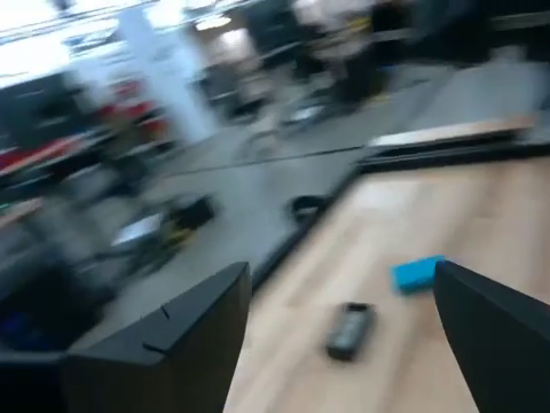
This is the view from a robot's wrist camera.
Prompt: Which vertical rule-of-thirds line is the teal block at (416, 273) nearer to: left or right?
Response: Right

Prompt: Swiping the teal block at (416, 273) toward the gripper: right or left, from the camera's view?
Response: Left

